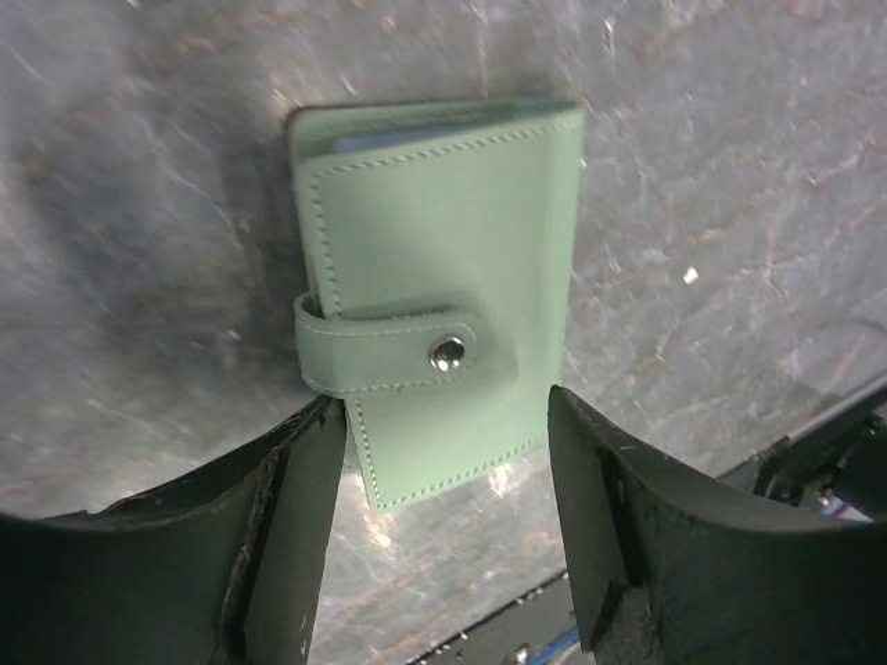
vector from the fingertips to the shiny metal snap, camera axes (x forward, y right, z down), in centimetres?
[-0.8, 0.0, -1.5]
